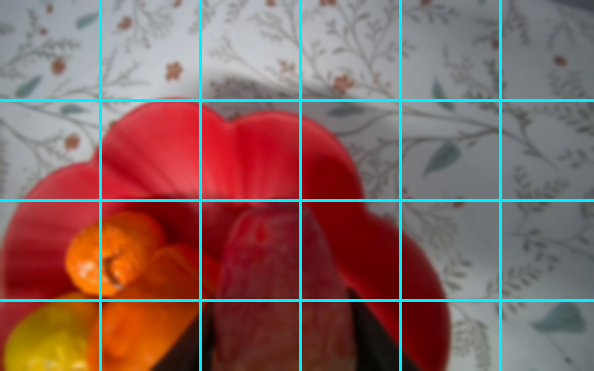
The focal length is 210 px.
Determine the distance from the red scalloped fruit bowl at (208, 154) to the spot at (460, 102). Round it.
around 19 centimetres
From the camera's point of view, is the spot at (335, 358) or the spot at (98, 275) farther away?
the spot at (98, 275)
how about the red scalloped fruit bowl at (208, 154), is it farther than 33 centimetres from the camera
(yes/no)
no
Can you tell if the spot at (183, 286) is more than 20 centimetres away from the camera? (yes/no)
no
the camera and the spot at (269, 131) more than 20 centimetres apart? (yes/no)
no
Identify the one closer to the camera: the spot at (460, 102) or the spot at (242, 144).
the spot at (242, 144)
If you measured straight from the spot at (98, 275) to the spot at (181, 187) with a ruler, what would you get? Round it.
around 6 centimetres
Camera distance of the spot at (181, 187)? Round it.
around 15 centimetres
